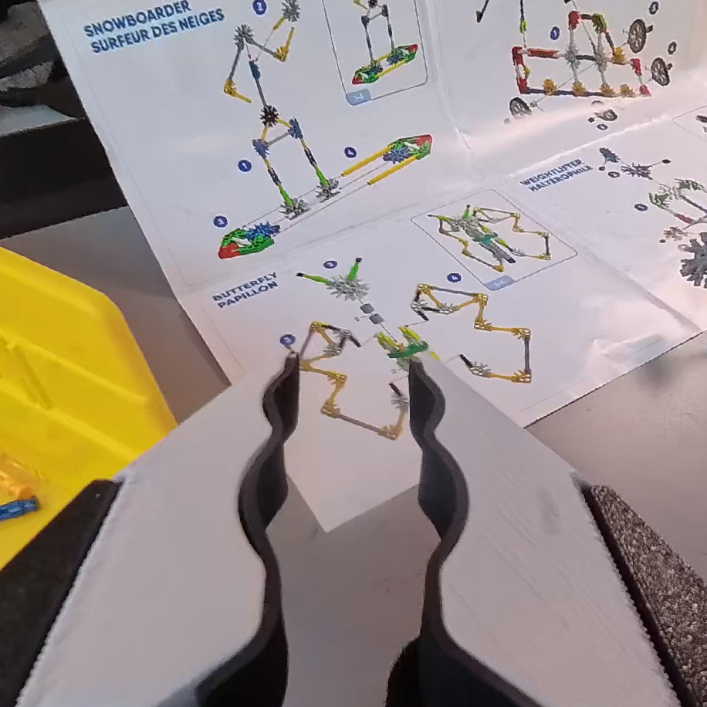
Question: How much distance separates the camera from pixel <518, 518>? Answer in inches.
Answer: About 3.4 inches.

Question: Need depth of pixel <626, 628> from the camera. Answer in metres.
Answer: About 0.069 metres.

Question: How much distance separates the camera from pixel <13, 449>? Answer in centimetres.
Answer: About 22.4 centimetres.

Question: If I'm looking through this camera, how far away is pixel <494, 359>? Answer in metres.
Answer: About 0.264 metres.

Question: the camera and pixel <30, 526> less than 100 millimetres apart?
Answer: No.

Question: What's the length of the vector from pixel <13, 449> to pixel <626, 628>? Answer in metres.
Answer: About 0.219 metres.

